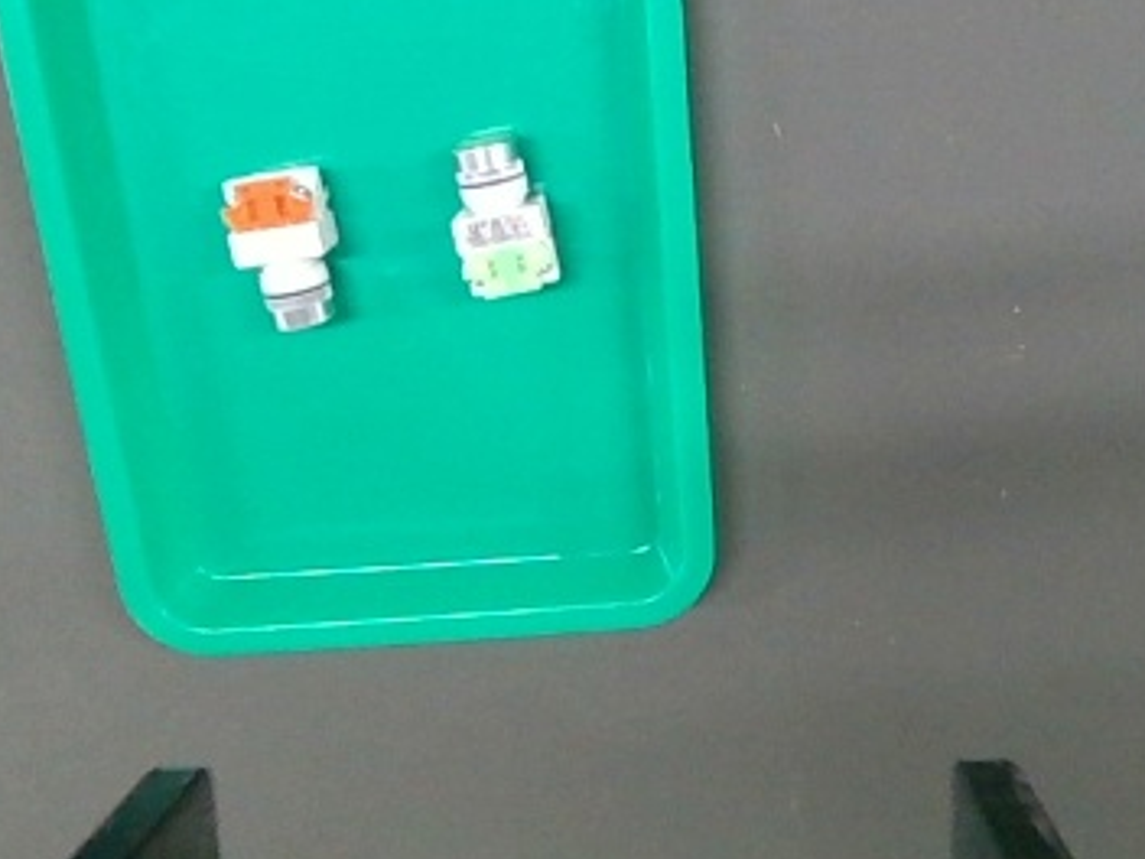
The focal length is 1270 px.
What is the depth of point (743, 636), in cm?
59.8
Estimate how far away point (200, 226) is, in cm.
53.3
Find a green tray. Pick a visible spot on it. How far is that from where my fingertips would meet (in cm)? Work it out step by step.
Where the fingertips would meet: pixel (591, 848), depth ≈ 16.4 cm
Green tray: pixel (447, 463), depth ≈ 56.8 cm
Forward = object depth - fingertip depth = 56.8 - 16.4 = 40.4 cm
Right of the fingertips ≈ -9.0 cm
Down from the fingertips ≈ -2.1 cm
Total distance = √(forward² + right² + down²) = √(40.4² + (-9.0)² + (-2.1)²) = 41.4 cm
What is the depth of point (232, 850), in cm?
62.9
